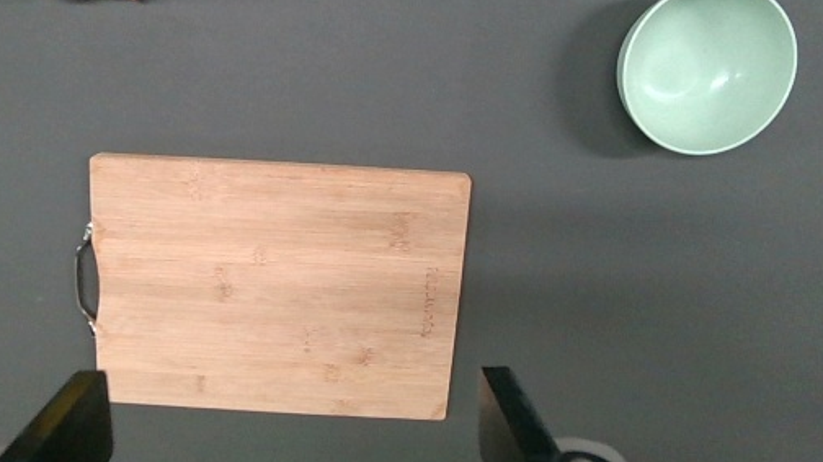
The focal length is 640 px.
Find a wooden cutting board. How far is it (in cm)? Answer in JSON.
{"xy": [268, 286], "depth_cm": 57.0}
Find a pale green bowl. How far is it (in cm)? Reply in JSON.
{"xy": [707, 61], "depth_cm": 52.8}
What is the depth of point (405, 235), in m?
0.557
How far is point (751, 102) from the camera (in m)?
0.507
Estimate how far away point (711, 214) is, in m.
0.566
